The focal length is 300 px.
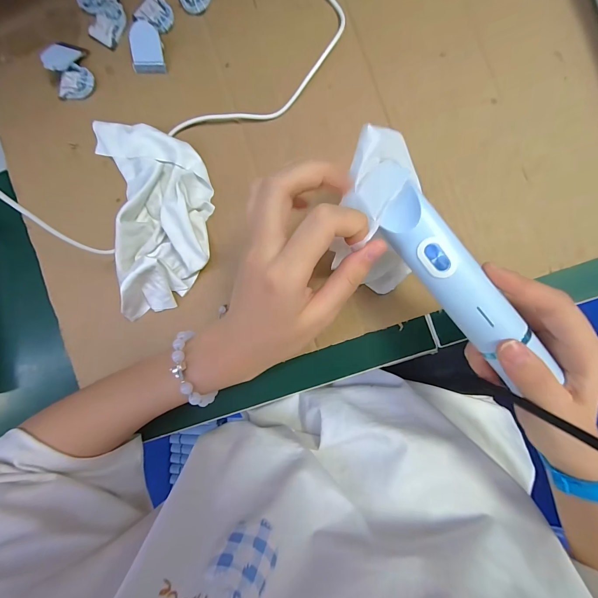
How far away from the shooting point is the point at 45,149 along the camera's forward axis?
28.7 cm

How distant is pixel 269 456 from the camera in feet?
0.881

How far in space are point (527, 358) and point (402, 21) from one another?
284 mm

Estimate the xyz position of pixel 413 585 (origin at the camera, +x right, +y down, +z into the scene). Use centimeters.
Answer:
(6.9, 17.2, 18.3)

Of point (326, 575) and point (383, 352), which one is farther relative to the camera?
point (383, 352)

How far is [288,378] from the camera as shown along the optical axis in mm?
270

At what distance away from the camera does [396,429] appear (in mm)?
292

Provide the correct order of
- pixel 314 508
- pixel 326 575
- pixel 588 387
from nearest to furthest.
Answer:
pixel 588 387, pixel 326 575, pixel 314 508

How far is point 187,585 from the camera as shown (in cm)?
17.4

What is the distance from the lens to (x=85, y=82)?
28.0 centimetres

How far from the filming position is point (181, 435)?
0.305 meters

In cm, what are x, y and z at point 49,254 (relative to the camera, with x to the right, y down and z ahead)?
(-23.1, -4.1, 28.1)

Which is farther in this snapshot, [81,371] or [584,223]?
[81,371]

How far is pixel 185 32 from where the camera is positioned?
278 millimetres

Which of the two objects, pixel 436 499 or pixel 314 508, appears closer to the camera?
pixel 314 508

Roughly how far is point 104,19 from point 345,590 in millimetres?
488

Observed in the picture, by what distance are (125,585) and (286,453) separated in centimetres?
14.0

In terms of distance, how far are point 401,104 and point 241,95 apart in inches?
5.47

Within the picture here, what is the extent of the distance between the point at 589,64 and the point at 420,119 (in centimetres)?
13.3

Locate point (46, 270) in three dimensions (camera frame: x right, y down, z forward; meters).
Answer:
(-0.237, -0.026, 0.286)

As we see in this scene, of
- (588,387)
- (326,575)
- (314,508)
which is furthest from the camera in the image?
(314,508)

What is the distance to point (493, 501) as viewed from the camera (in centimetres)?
28.6

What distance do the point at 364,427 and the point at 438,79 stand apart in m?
0.316
